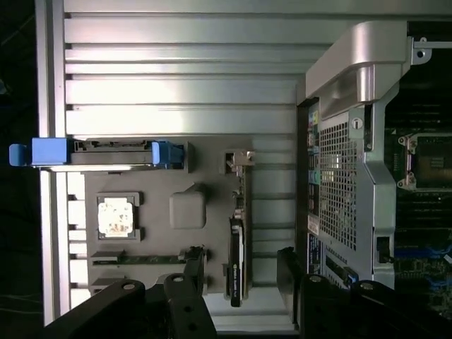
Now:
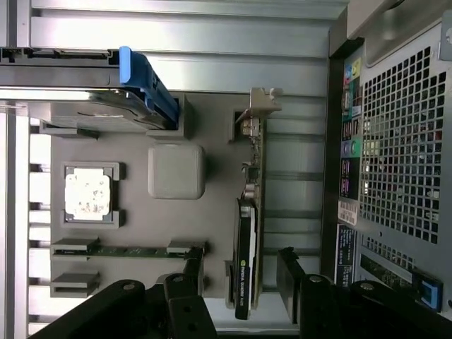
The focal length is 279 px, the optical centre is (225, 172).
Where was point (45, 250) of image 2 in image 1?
[82, 261]
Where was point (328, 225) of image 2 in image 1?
[301, 234]
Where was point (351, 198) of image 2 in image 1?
[315, 214]
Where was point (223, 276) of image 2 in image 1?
[222, 276]
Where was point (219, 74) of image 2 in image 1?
[213, 119]
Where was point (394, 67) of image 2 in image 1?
[335, 126]
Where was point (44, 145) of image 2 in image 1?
[79, 180]
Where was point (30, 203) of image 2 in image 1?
[68, 224]
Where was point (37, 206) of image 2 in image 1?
[74, 227]
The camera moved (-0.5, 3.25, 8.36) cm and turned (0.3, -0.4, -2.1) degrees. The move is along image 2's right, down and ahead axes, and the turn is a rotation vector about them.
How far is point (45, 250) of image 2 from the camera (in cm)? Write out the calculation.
Match in image 1: (82, 261)
Lens distortion: small
With the camera's turn undone = (82, 261) rotated by (-0.3, 0.4, 2.1) degrees = (81, 257)
Disparity in x = 81 − 45 = 36 px
Pixels from centre = 81 − 225 = -144 px
Depth = (focal length × move right − pixels from centre × move ahead) ÷ disparity = (279 × (-0.5) − (-144) × 8.36) ÷ 36 = (-139.5 − (-1203.84)) ÷ 36 = 1064.34 ÷ 36 = 29.6 cm
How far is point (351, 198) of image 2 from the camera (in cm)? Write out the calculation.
Match in image 1: (315, 214)
Lens distortion: small
With the camera's turn undone = (315, 214) rotated by (-0.3, 0.4, 2.1) degrees = (316, 219)
Disparity in x = 316 − 351 = -35 px
Pixels from centre = 316 − 225 = 91 px
Depth = (focal length × move right − pixels from centre × move ahead) ÷ disparity = (279 × (-0.5) − 91 × 8.36) ÷ (-35) = (-139.5 − 760.76) ÷ (-35) = -900.26 ÷ (-35) = 25.7 cm
